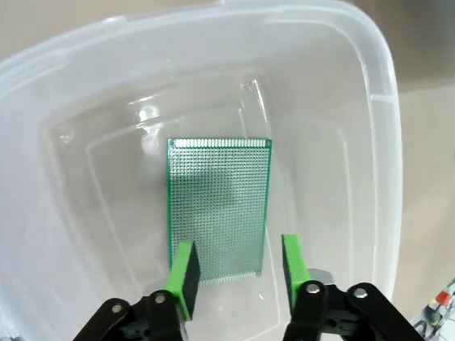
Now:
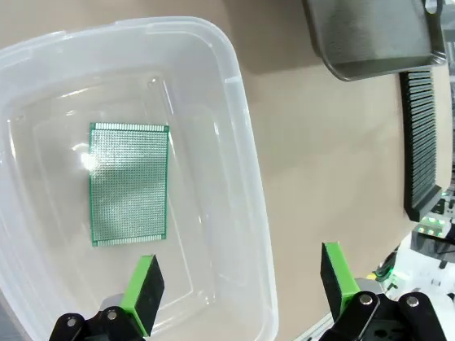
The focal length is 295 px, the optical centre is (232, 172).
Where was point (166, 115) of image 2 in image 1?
[268, 126]
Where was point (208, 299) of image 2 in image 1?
hidden
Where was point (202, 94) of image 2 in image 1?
[326, 106]
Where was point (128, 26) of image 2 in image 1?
[242, 9]
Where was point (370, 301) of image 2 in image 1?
on the gripper
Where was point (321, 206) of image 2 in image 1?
[419, 222]
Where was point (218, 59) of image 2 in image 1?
[364, 66]
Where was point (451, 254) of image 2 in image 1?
out of view
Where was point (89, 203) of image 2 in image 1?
[167, 240]
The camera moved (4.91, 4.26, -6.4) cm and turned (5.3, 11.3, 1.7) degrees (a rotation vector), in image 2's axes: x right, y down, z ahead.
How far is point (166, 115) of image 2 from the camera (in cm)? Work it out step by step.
Same point in image 1: (268, 126)
Lens distortion: small
Corrected for the turn = (268, 126) rotated by (-5.3, -11.3, -1.7) degrees = (209, 154)
Shift in x = 209 - 166 = 43 px
Pixels from centre = 209 - 232 = -23 px
Depth = (focal length * move right - pixels from centre * move ahead) / shift = (295 * 4.91 - (-23) * (-6.4)) / 43 = (1448.45 - 147.2) / 43 = 1301.25 / 43 = 30.3 cm
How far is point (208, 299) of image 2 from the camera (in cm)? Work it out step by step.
Same point in image 1: hidden, so can't triangulate
Estimated depth: about 35.3 cm
